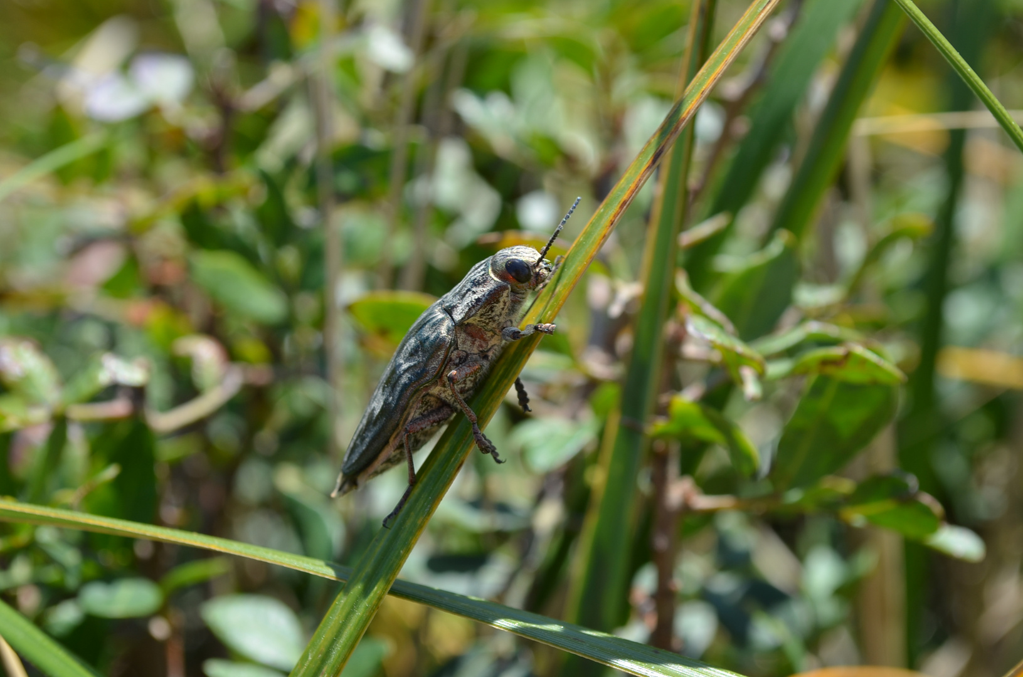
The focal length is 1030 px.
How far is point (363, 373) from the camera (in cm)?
16.1
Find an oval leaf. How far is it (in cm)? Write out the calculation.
Location: (830, 429)
Opposite edges: (771, 479), (890, 385)
Size in pixels = sqrt((890 - 771)^2 + (479 - 385)^2) = 152 px
Physical size ≈ 1.7 cm
Depth = focal length * physical size / size in pixels = 1030 * 1.7 / 152 = 11.5 cm
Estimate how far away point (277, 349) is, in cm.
16.6
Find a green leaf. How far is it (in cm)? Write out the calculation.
Location: (849, 365)
Opposite edges: (796, 358), (904, 374)
Size in pixels = sqrt((904 - 796)^2 + (374 - 358)^2) = 109 px
Physical size ≈ 1.1 cm
Depth = focal length * physical size / size in pixels = 1030 * 1.1 / 109 = 10.4 cm
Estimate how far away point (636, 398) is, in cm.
11.5
